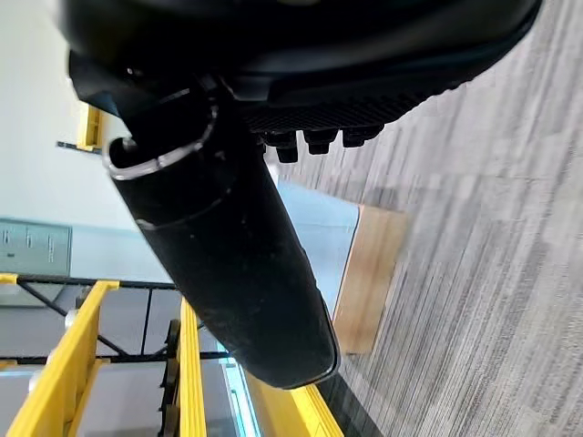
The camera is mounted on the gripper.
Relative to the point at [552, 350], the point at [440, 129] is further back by 12 inches.
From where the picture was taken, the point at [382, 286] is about 34 inches away.
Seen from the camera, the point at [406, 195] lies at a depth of 35 inches.
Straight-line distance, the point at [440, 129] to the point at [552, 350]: 23 inches.
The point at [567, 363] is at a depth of 19 inches.
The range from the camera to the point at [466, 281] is 26 inches.
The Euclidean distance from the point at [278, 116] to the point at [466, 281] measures 30 inches.
